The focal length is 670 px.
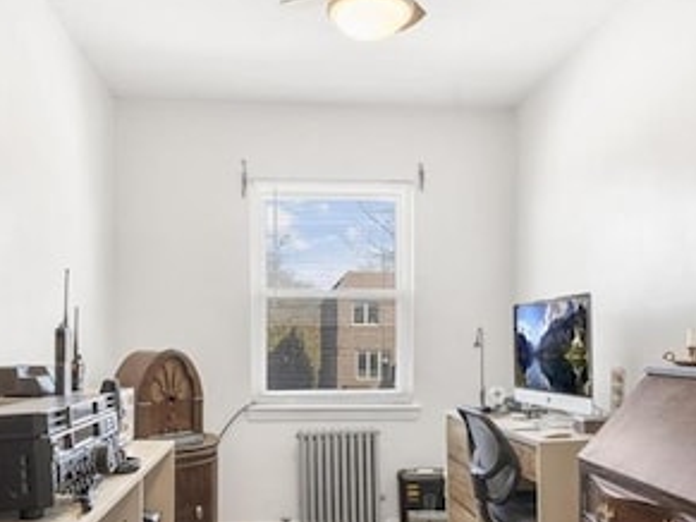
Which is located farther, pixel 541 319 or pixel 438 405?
pixel 438 405

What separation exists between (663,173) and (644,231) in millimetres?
260

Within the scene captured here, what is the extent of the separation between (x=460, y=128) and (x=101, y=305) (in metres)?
2.50

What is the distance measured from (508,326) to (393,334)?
0.75 meters

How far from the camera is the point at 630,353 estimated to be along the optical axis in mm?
3059

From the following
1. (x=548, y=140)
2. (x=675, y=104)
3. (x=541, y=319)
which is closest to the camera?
(x=675, y=104)

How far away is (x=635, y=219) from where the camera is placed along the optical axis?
307cm

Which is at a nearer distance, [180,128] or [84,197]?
[84,197]

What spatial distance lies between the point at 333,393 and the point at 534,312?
1440mm

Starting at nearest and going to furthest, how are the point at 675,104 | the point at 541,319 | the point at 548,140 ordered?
the point at 675,104
the point at 541,319
the point at 548,140

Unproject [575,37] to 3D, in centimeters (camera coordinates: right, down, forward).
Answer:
(112, -108, 355)

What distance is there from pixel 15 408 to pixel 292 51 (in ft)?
8.16

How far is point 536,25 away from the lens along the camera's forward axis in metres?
3.39

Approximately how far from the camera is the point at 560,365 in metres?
3.14

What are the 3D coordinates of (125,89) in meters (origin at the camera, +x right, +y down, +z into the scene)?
(-1.33, -1.00, 4.10)

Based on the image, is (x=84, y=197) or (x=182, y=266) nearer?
(x=84, y=197)

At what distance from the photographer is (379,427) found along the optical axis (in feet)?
13.8

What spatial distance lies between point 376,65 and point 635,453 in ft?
8.39

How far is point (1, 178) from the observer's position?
2469mm

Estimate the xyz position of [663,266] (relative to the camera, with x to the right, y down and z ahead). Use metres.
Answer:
(1.30, 0.04, 2.85)

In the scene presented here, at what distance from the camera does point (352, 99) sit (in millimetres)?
4283

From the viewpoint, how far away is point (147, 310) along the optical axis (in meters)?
4.13

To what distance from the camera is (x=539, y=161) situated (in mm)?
4149
